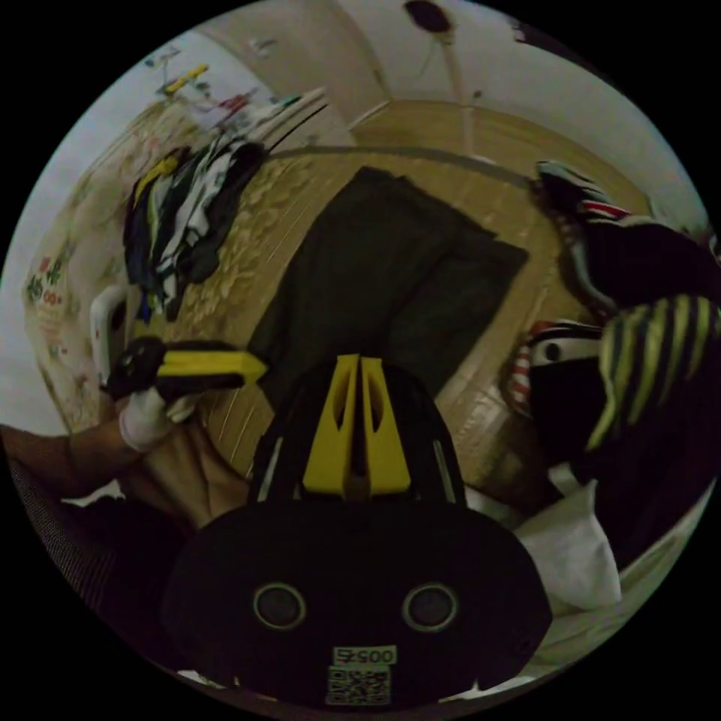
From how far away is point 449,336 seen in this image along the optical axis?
218 millimetres

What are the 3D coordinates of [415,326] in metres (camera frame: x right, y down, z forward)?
(0.060, -0.044, 0.229)

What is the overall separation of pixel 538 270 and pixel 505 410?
0.17 m

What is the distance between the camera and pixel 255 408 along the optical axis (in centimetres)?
31.8

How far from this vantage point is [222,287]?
0.39m

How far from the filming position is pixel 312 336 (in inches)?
11.09

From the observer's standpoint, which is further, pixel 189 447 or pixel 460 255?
pixel 189 447

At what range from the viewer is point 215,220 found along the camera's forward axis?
1.350 ft

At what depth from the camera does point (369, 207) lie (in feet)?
0.86

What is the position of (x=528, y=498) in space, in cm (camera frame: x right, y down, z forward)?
(19.6, 15.6, 17.0)

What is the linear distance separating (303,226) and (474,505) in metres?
0.48

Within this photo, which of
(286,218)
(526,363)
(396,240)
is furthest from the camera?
(286,218)

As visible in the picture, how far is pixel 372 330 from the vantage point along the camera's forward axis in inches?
9.92

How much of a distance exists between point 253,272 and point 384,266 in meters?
0.27

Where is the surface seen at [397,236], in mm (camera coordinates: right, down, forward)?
(47, -170, 244)

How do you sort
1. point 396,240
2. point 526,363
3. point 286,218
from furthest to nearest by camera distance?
point 286,218 > point 396,240 > point 526,363

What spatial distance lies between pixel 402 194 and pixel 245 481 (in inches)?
21.52

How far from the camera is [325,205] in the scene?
31.0 cm

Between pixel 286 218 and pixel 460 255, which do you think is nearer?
pixel 460 255

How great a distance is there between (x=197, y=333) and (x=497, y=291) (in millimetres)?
602

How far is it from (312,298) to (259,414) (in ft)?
0.66

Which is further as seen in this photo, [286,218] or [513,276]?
[286,218]

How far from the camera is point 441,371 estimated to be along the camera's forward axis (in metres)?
0.22
